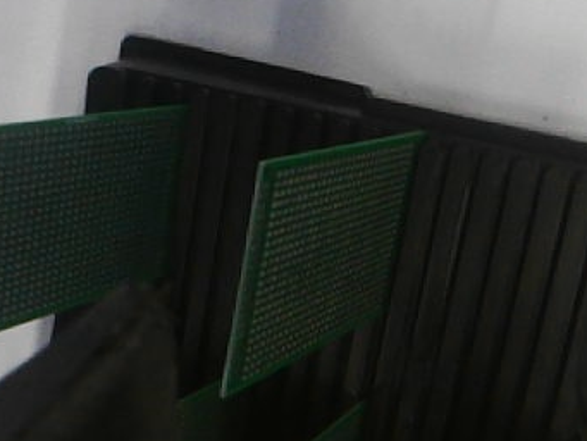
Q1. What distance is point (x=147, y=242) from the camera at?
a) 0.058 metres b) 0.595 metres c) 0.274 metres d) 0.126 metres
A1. c

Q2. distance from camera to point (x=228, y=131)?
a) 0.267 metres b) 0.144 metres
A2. a

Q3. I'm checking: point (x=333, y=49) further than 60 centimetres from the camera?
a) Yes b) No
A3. b

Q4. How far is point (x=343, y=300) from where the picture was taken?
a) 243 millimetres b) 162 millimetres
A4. a

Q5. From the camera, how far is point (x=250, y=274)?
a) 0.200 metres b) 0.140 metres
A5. a

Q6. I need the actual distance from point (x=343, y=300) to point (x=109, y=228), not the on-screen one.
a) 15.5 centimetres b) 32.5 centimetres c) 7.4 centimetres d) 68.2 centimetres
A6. c

